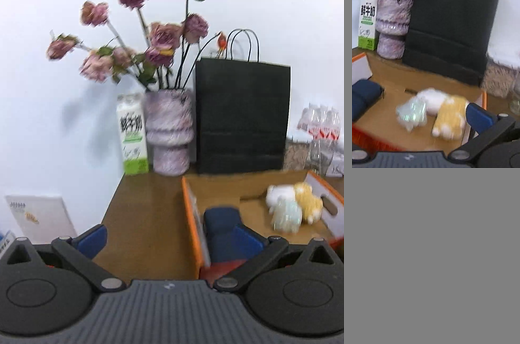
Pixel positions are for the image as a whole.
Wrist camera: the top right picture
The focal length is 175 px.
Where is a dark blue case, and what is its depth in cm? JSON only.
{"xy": [359, 95], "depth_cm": 36.0}
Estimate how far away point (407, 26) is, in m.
0.587
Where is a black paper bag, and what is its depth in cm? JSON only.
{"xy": [451, 24], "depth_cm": 48.6}
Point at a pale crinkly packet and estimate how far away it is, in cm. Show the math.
Location: (412, 114)
Opposite edges: (397, 120), (426, 107)
Span in the image = √((426 - 397)² + (120 - 107)²) = 32 px
Real span ≈ 5.9 cm
Depth = focal length × real span / span in the image = 175 × 5.9 / 32 = 32.3 cm
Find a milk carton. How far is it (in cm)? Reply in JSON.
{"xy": [368, 22], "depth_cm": 64.0}
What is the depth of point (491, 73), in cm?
47.1
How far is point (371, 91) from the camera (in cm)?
38.0
